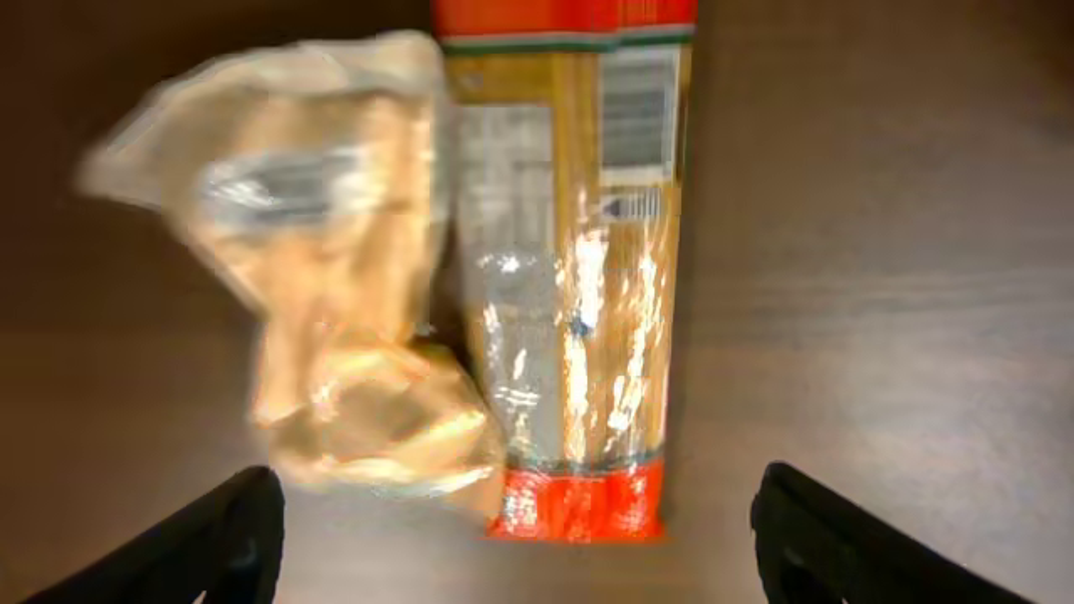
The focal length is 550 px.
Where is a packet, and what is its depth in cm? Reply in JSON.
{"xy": [568, 67], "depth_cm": 19.6}
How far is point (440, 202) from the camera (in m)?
0.23
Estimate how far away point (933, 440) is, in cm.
26.7
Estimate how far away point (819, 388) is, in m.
0.26
